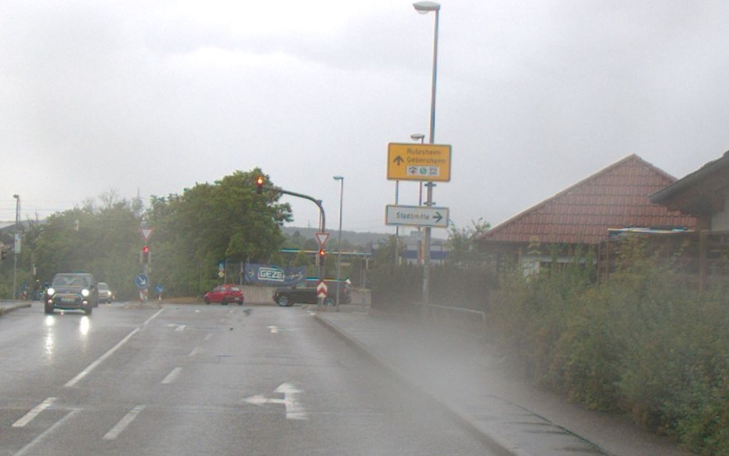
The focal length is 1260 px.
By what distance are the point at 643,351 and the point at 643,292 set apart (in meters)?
1.36

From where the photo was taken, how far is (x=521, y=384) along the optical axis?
16.4 metres

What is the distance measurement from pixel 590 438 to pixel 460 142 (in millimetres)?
20988

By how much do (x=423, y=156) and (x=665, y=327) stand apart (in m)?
20.3

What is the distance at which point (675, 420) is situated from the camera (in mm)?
11669

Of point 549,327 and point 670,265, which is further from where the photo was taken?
point 549,327

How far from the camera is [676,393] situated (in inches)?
459

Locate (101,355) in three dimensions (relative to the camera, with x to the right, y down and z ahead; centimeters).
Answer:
(-464, 214, 2202)

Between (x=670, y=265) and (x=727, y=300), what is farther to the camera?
(x=670, y=265)

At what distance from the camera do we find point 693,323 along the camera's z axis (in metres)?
12.0

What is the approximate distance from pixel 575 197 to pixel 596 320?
998 inches

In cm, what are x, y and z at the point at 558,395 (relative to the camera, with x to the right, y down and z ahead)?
(230, 189, 1517)

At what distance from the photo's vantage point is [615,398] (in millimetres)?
13646

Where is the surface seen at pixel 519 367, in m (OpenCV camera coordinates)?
(2.25, 1.94, 18.51)

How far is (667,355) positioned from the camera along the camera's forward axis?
11659 millimetres

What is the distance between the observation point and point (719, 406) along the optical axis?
983 cm

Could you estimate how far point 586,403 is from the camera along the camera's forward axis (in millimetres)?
13984

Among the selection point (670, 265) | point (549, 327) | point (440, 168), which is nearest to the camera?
point (670, 265)

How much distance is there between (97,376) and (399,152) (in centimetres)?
1548

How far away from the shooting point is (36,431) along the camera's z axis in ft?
37.7

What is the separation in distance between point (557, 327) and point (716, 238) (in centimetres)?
283

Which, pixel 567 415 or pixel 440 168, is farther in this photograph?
pixel 440 168

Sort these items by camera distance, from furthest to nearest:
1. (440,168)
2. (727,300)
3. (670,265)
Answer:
(440,168) → (670,265) → (727,300)
